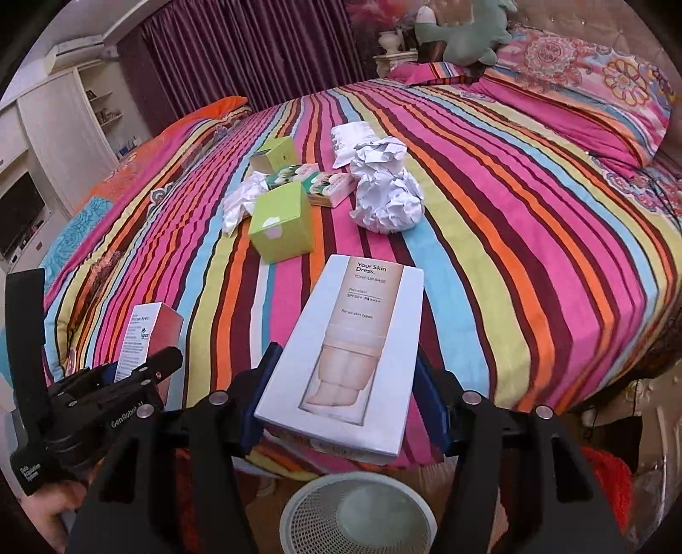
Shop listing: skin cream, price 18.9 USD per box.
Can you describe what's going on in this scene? A gripper holds a white box with a beige tube pictured on it, in front of a bed with a colorful striped cover. Green boxes, small cartons and crumpled white items lie on the bed, with pillows and a plush toy near the headboard. A mesh bin sits on the floor below, and a hand is visible at the lower left.
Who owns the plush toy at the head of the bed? Can't tell from the photo.
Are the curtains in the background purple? Yes, the curtains are a dark purple.
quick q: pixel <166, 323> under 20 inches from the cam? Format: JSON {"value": true}
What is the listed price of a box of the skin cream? The listed price is 18.9 USD per box.
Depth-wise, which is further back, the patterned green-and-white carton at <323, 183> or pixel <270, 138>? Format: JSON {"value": "pixel <270, 138>"}
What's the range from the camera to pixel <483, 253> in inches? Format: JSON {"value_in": 8}
